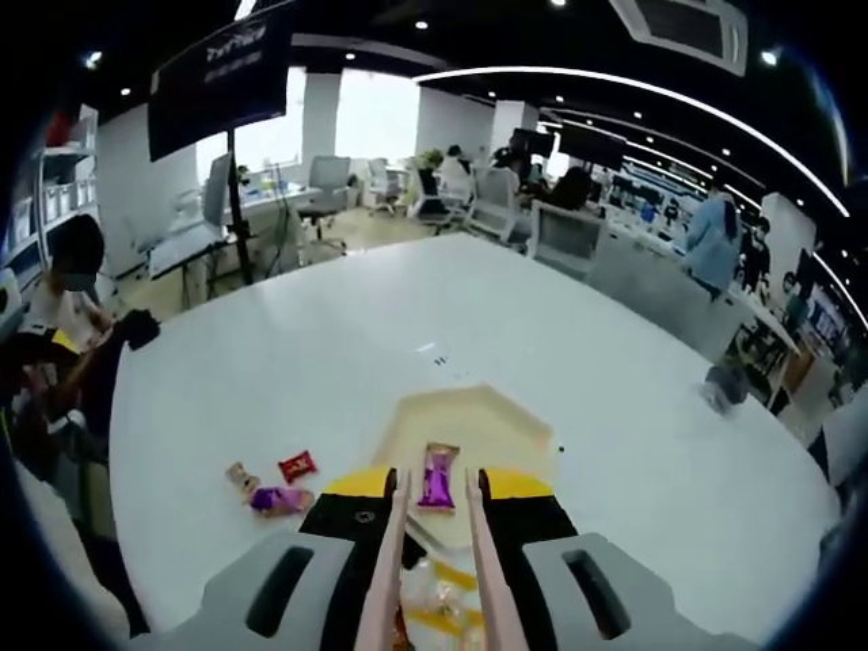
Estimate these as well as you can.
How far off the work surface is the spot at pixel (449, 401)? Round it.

Roughly 2 cm

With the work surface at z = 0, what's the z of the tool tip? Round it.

Roughly 19 cm

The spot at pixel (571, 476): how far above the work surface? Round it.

Roughly 0 cm

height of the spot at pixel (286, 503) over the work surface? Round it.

Roughly 2 cm

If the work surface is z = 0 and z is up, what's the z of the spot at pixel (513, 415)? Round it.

Roughly 2 cm

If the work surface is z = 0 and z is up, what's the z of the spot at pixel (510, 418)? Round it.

Roughly 2 cm

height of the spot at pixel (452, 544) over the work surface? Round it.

Roughly 0 cm

